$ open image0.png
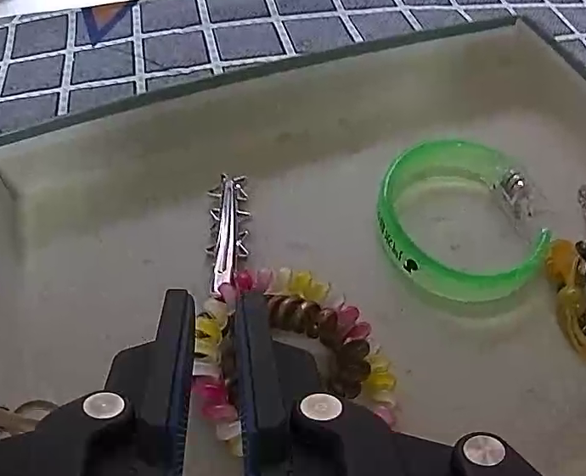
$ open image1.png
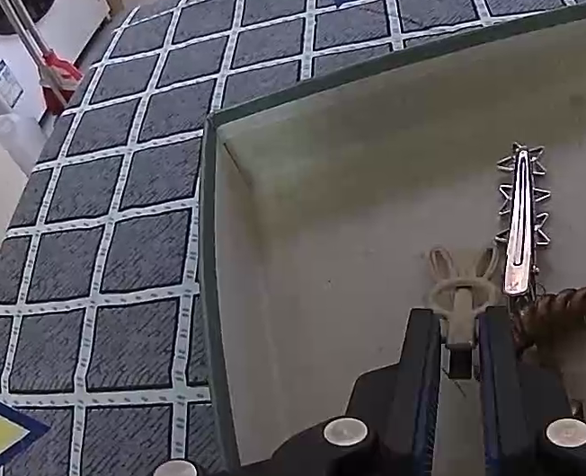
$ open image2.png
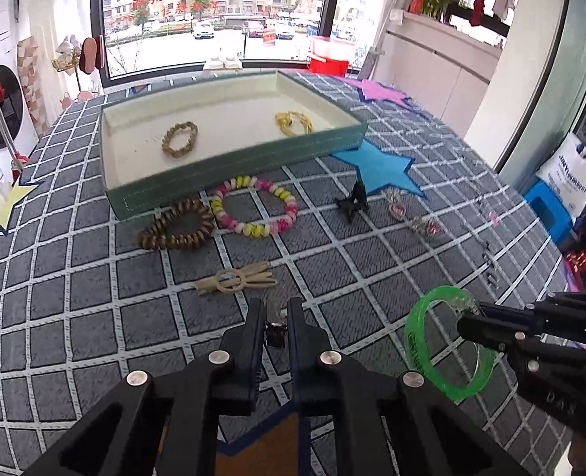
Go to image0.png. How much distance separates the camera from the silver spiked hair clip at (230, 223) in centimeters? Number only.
20.5

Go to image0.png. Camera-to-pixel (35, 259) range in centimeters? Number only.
19.5

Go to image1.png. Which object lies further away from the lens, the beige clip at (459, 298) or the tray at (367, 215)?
tray

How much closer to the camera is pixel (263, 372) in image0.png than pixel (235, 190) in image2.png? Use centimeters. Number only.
14.2

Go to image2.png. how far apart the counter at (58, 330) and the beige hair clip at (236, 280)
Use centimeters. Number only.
14.0

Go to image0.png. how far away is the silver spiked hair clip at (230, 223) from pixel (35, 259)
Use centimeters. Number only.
8.1

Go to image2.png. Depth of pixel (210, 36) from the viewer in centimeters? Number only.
149.6

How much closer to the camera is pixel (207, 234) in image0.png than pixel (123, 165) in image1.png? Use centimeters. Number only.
4.2

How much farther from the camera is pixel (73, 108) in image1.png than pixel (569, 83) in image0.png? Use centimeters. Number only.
4.4

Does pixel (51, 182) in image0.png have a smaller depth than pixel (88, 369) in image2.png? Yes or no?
No.

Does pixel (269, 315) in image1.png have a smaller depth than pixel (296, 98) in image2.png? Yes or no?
Yes.

